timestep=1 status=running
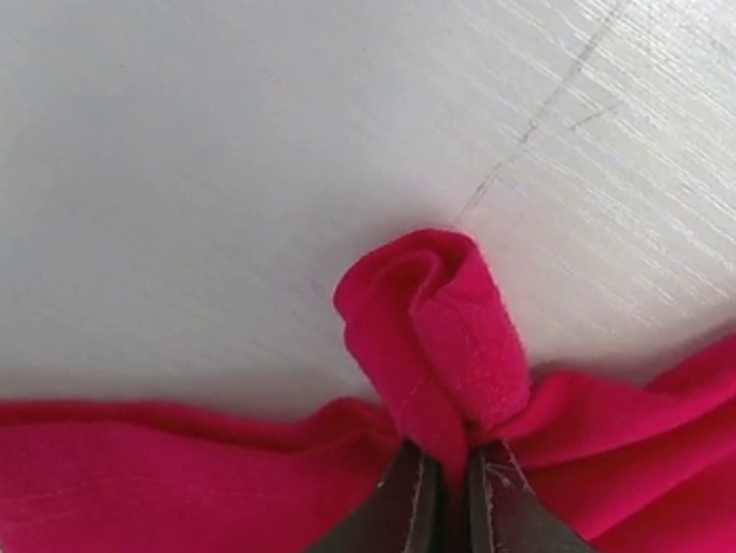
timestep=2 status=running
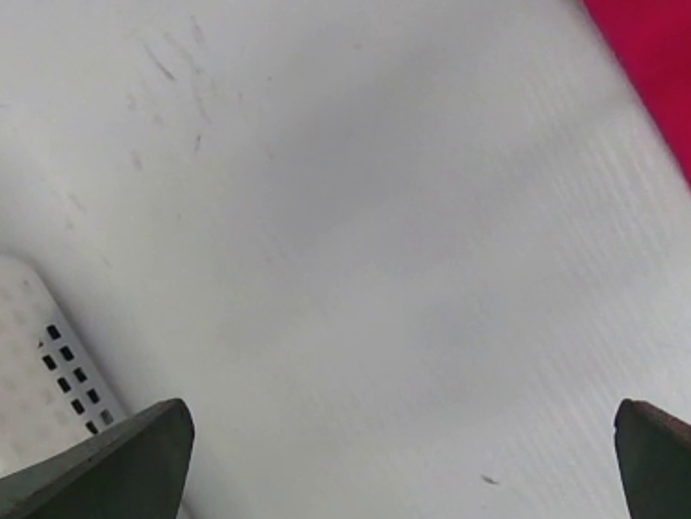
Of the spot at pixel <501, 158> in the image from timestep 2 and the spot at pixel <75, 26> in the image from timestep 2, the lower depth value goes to the spot at pixel <501, 158> in the image from timestep 2.
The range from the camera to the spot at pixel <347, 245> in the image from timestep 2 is 28.3 centimeters.
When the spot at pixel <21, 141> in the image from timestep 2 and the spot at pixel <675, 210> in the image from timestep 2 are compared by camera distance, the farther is the spot at pixel <21, 141> in the image from timestep 2.
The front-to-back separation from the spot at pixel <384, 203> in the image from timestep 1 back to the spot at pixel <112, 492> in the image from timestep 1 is 2.6 centimeters.
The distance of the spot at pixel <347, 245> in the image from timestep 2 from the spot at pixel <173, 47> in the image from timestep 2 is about 9.9 centimeters.
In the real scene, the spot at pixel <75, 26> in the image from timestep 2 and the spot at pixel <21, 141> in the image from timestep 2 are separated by 5.6 centimeters, point to point.
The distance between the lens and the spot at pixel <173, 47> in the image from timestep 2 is 28.8 centimeters.
